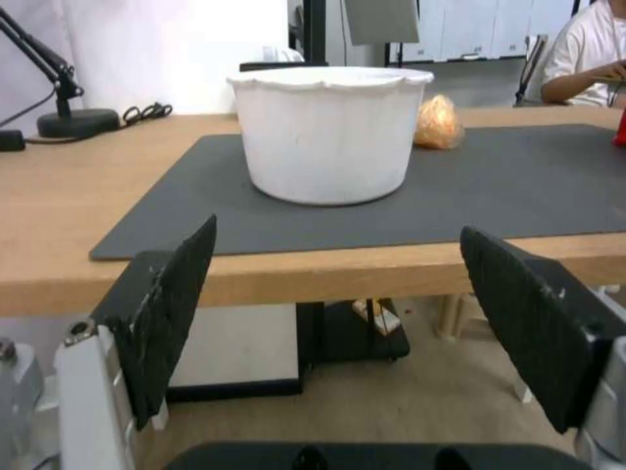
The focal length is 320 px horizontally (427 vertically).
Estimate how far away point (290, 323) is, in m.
1.085
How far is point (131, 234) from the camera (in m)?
0.307
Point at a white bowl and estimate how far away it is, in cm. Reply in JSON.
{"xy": [327, 131], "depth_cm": 30.4}
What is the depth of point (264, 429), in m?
1.069
